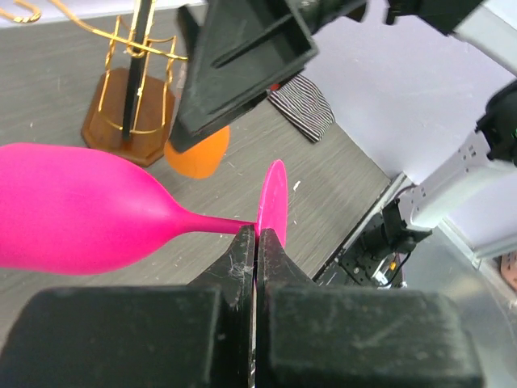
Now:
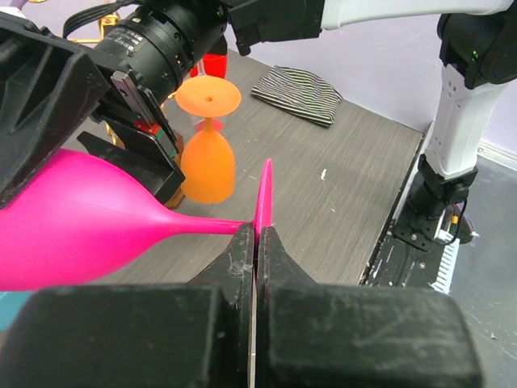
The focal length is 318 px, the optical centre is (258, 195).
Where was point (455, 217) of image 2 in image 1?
[393, 263]
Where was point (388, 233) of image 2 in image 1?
[336, 259]
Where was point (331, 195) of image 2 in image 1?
[297, 207]
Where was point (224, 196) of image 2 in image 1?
[205, 174]
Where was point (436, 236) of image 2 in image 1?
[374, 276]
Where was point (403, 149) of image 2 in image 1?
[371, 188]
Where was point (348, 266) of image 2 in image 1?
hidden
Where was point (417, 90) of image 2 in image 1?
[400, 140]
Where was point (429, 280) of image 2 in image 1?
hidden
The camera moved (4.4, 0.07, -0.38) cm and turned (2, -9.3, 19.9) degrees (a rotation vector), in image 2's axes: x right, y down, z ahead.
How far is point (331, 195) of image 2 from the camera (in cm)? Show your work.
Match in image 1: (297, 207)
Lens distortion: small
Without the rotation = (297, 207) rotated by (-2, 9.3, -19.9) degrees = (354, 195)
Shift in x = 354 − 331 = 23 px
Pixels from centre = 354 − 258 = 96 px
Depth = (focal length × move right − pixels from centre × move ahead) / shift = (318 × 4.4 − 96 × (-0.38)) / 23 = (1399.2 − (-36.48)) / 23 = 1435.68 / 23 = 62.4 cm
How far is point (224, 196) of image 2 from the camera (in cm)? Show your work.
Match in image 1: (205, 174)
Lens distortion: small
Without the rotation = (205, 174) rotated by (-2, 9.3, -19.9) degrees = (254, 195)
Shift in x = 254 − 224 = 30 px
Pixels from centre = 254 − 258 = -4 px
Depth = (focal length × move right − pixels from centre × move ahead) / shift = (318 × 4.4 − (-4) × (-0.38)) / 30 = (1399.2 − 1.52) / 30 = 1397.68 / 30 = 46.6 cm
